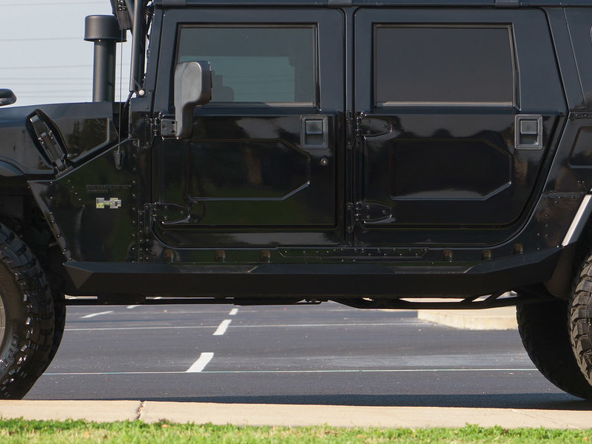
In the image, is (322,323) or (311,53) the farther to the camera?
(322,323)

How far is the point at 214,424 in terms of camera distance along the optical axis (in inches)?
253

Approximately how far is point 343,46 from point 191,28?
906 mm

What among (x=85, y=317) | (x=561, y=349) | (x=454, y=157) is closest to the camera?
(x=454, y=157)

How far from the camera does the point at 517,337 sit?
16.5 m

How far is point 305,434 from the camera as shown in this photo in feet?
19.6

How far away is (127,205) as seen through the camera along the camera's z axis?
7.59 m

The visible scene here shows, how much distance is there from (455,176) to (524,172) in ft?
1.30

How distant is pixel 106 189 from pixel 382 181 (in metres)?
1.60

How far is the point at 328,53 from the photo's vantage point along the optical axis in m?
7.52

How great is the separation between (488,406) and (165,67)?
10.1 ft

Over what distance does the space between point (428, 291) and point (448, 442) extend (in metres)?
1.95

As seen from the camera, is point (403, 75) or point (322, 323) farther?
point (322, 323)

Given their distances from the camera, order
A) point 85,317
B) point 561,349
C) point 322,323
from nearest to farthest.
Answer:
1. point 561,349
2. point 322,323
3. point 85,317

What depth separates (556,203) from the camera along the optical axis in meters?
7.48

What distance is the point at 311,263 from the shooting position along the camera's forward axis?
7543mm

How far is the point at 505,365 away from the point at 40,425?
7161mm

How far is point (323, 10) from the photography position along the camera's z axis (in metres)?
7.60

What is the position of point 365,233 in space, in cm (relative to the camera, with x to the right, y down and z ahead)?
(40, 7, 750)

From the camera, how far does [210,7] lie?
25.2ft

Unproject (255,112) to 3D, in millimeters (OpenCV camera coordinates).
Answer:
(-230, -625, 7480)

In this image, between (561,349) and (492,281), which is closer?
(492,281)

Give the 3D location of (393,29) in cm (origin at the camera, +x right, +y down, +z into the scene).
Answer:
(56, -112, 758)
